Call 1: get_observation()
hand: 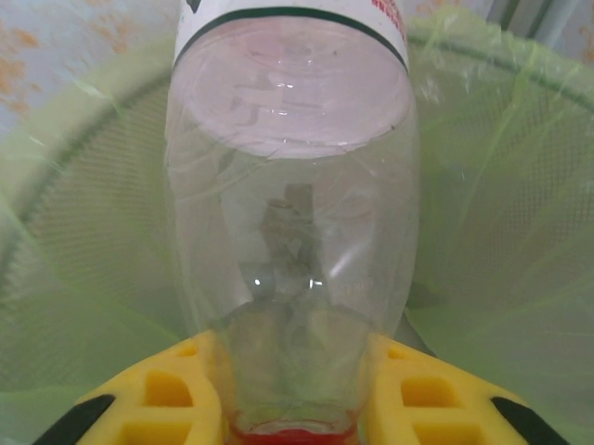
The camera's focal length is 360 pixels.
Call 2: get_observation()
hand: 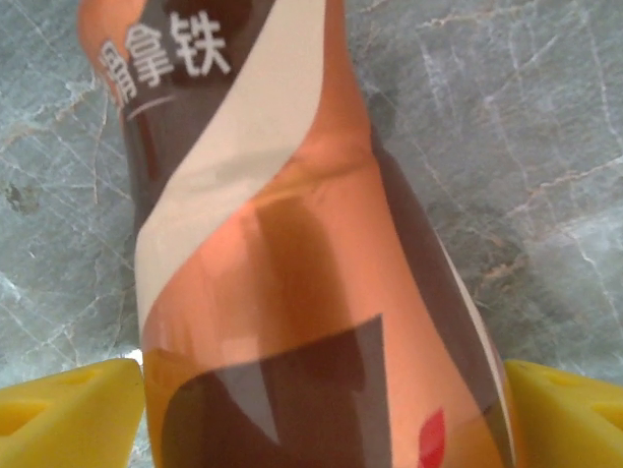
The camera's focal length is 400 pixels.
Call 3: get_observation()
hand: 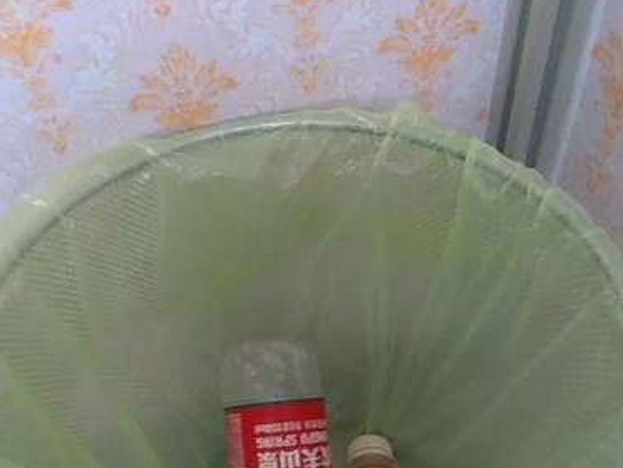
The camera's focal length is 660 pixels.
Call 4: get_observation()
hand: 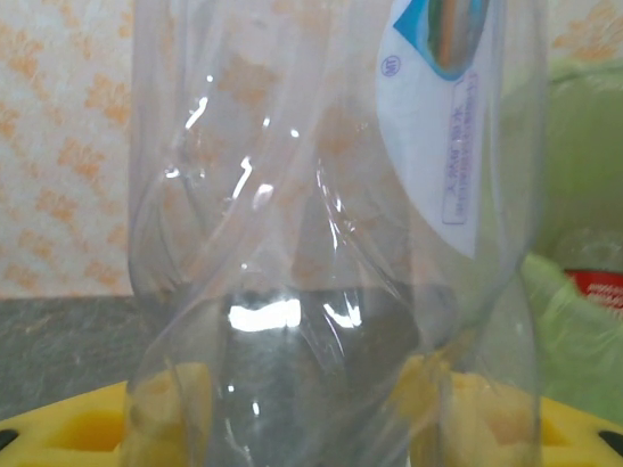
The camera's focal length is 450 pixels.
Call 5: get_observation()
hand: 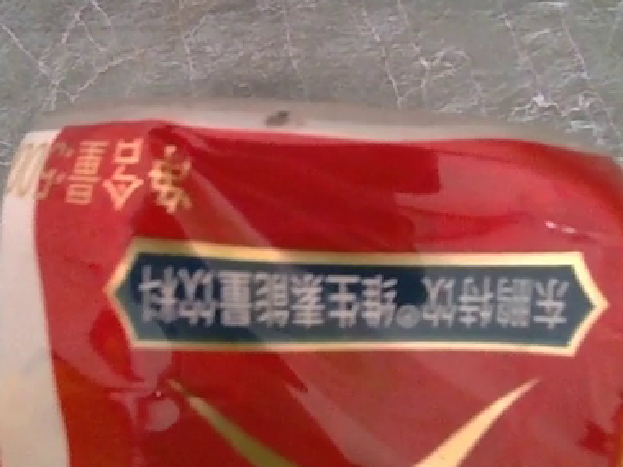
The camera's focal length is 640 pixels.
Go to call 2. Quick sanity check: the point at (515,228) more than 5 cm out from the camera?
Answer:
Yes.
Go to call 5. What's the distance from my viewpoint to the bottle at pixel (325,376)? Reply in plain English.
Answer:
It's about 5.1 cm away.
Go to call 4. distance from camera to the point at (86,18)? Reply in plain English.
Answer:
Approximately 37.6 cm.
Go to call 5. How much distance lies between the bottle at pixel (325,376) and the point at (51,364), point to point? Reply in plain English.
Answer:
That's roughly 2.3 cm.
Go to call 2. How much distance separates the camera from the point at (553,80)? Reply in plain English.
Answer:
The point at (553,80) sits about 7.7 cm away.
